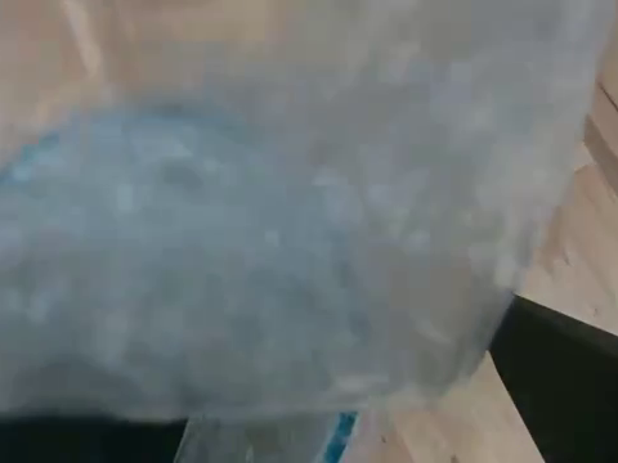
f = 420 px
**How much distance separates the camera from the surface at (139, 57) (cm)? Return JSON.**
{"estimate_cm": 17.8}

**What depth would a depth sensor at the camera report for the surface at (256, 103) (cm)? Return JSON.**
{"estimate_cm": 18.0}

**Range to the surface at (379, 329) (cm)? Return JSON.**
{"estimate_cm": 16.9}

